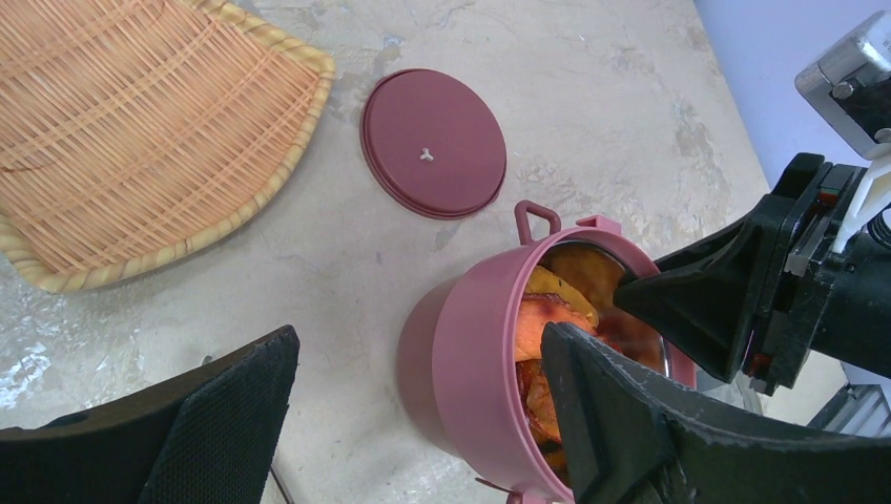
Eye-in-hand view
> Quick one: the lid relative to the gripper fingertips, in centimetres, axes x right, y down, z forward?
(-0.8, -11.4, 25.2)
